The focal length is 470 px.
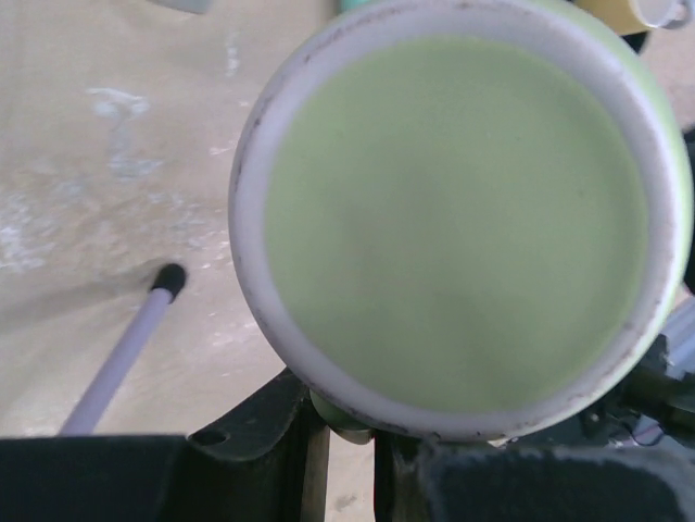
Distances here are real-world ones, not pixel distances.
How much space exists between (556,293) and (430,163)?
1.09 inches

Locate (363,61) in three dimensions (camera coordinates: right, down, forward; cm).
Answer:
(0.2, -3.0, 7.1)

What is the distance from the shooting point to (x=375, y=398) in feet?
0.249

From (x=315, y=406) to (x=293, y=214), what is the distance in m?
0.038

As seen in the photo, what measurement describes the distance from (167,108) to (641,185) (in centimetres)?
31.3

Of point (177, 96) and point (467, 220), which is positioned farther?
point (177, 96)

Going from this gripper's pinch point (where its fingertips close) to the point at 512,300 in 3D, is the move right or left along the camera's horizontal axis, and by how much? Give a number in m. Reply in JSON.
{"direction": "right", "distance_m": 0.024}

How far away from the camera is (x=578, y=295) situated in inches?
2.70

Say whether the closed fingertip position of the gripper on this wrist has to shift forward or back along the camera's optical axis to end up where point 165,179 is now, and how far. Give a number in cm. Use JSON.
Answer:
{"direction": "forward", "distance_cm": 17.6}

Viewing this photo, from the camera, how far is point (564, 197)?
68 mm

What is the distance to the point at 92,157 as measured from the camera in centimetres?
30.2

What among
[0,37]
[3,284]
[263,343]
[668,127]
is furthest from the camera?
[263,343]

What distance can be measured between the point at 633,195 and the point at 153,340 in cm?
33.4

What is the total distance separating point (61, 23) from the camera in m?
0.283

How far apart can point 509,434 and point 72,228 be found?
309 millimetres

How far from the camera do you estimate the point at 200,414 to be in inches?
14.36

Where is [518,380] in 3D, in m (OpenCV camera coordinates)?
(0.027, 0.019, 0.071)

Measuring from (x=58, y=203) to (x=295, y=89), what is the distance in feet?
0.926

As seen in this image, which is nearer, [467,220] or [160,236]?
[467,220]

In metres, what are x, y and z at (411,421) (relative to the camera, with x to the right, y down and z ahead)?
(0.010, 0.026, 0.075)

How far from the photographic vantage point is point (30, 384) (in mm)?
309

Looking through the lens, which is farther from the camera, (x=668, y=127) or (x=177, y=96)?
(x=177, y=96)

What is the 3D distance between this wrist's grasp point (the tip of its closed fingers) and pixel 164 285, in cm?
20.6

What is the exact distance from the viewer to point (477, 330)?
0.072 metres

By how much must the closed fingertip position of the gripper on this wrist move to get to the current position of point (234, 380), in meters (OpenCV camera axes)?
(-0.091, 0.068, 0.224)

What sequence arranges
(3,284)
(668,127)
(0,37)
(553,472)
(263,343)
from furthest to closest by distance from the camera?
(263,343)
(3,284)
(0,37)
(668,127)
(553,472)

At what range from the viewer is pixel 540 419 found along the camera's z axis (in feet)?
0.231
